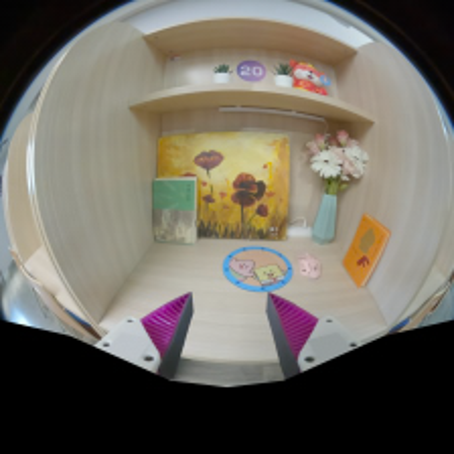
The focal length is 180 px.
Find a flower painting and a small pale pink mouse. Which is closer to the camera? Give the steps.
Flower painting: pixel (223, 183), depth ≈ 62.4 cm
Small pale pink mouse: pixel (309, 266), depth ≈ 47.5 cm
Depths: 47.5 < 62.4
Closer: small pale pink mouse
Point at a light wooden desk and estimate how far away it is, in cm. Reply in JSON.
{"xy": [213, 290], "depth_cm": 44.3}
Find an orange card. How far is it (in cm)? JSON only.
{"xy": [365, 248], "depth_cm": 39.6}
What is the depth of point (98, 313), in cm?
30.7
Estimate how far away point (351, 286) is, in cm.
41.4
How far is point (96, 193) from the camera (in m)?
0.325
